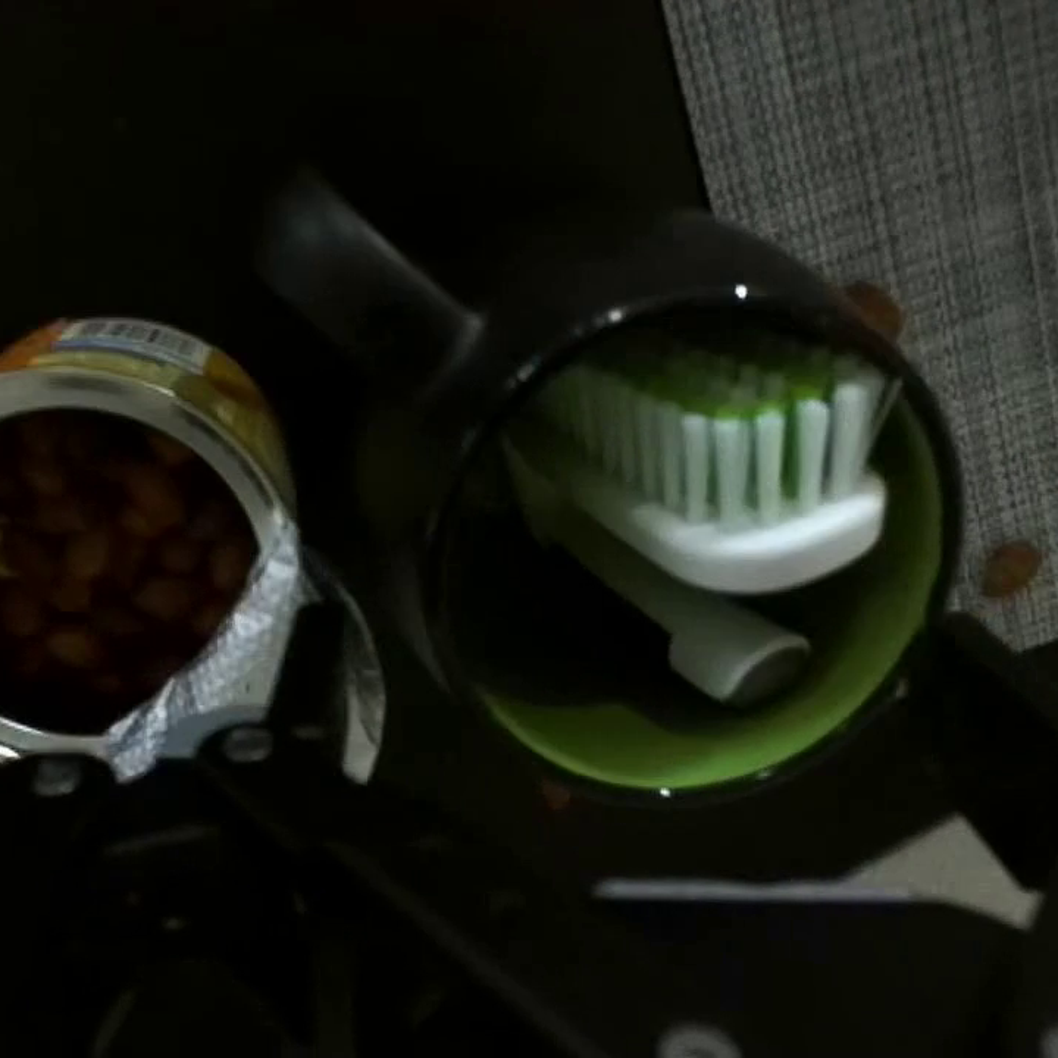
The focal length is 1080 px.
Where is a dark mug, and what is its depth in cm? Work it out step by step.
Pixel: (535, 644)
Endpoints: (347, 471), (959, 532)
Size in the image = sqrt((959 - 347)^2 + (532 - 471)^2) = 615 px
True size: about 10.6 cm
Distance = focal length * true size / size in the image = 1080 * 10.6 / 615 = 18.6 cm
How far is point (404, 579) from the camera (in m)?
0.18
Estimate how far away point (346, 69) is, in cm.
23.8
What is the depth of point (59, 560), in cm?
23.0
